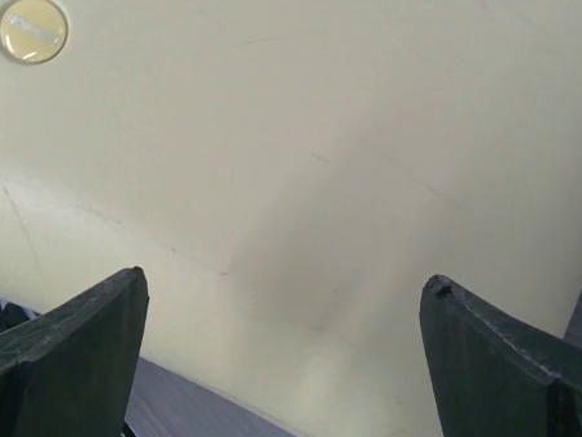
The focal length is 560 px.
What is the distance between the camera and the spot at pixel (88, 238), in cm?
19.3
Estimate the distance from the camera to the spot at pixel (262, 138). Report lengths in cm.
17.9
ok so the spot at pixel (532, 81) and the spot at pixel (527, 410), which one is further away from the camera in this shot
spot at pixel (532, 81)
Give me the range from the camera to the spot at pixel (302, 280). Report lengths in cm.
17.5
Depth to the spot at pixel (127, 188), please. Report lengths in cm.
19.3
